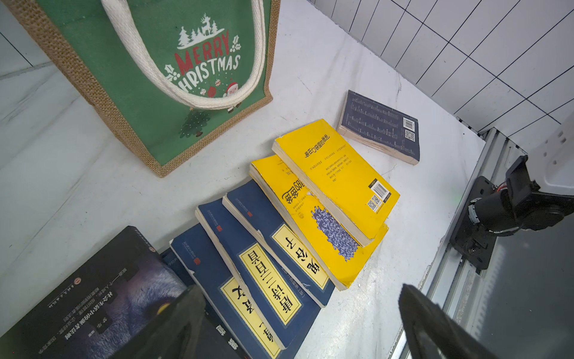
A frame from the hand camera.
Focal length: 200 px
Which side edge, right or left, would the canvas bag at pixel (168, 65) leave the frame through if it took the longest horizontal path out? right
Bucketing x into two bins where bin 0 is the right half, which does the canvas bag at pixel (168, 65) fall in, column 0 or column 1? column 1
